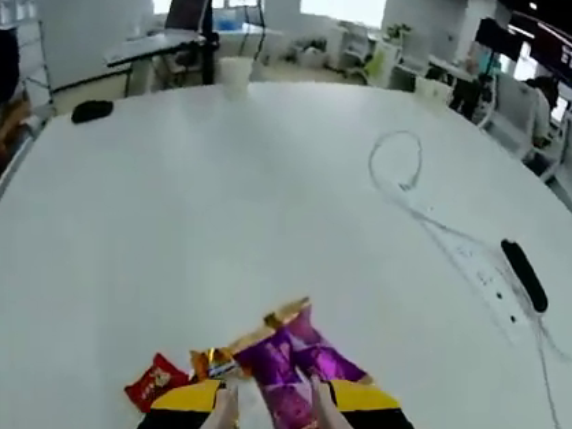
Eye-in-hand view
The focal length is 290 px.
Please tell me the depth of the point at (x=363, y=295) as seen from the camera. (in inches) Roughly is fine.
10
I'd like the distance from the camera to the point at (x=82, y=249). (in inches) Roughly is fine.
10
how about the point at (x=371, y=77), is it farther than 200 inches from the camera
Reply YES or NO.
NO.
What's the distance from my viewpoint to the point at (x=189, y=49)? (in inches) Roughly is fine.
26
